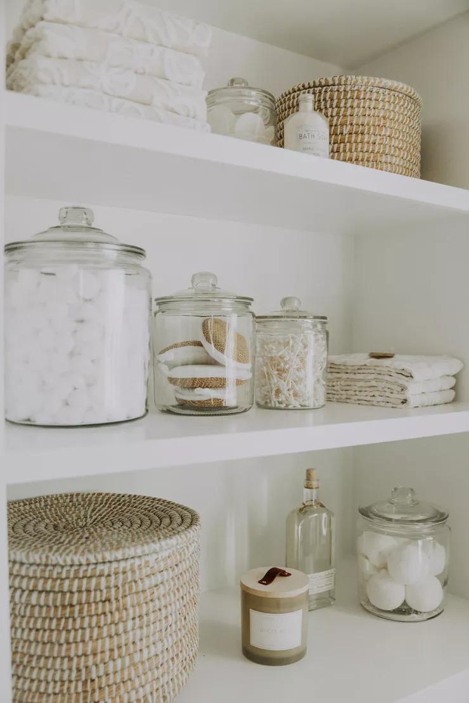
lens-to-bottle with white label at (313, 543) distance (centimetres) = 153
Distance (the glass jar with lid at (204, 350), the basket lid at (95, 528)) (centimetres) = 29
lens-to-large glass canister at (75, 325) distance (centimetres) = 116
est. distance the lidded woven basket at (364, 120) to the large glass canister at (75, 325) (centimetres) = 57
